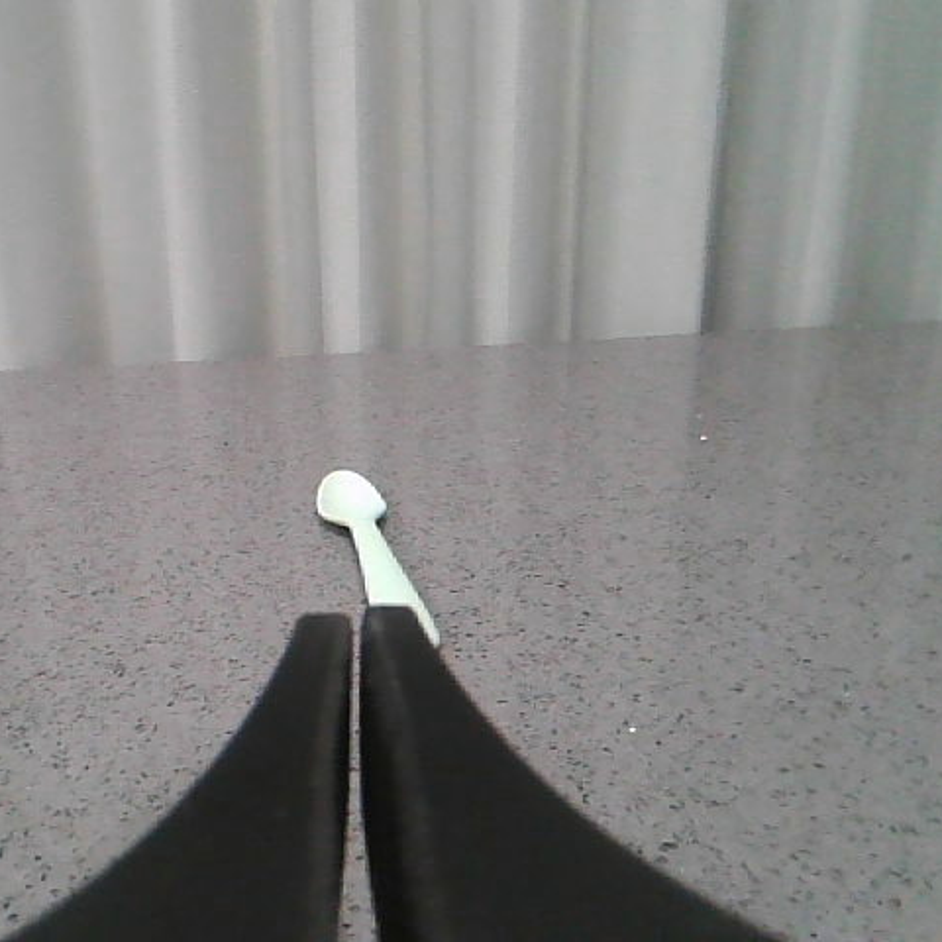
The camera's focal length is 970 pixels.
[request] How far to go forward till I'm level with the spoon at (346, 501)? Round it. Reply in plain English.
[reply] Looking down the gripper's axis, the fingertips are behind the spoon at (346, 501) by 13 inches.
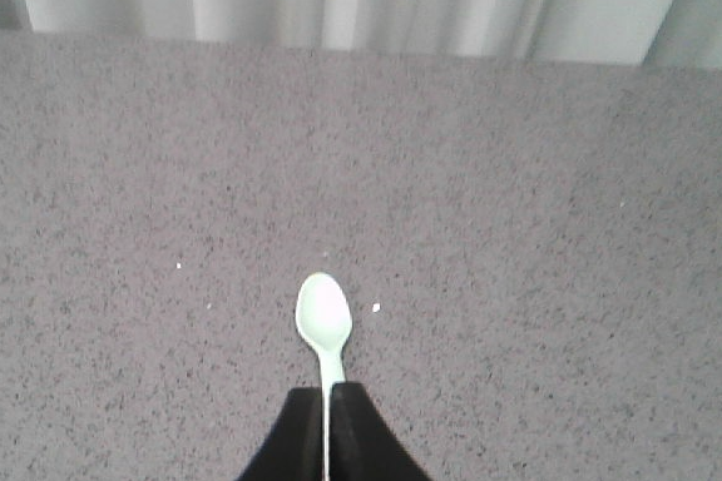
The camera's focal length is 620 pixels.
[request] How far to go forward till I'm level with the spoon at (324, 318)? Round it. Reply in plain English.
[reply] Looking down the gripper's axis, the fingertips are behind the spoon at (324, 318) by 9 inches.
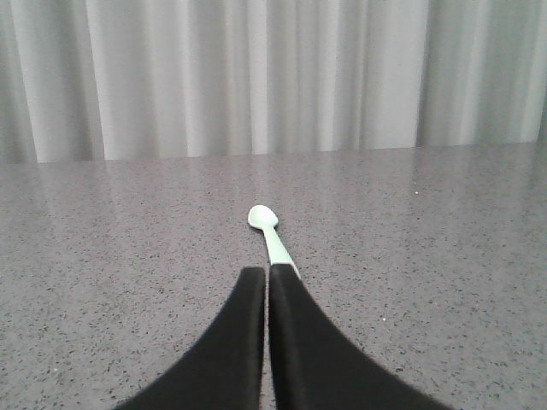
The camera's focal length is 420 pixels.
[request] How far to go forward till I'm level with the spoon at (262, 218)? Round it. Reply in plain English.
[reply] Looking down the gripper's axis, the fingertips are behind the spoon at (262, 218) by 13 inches.
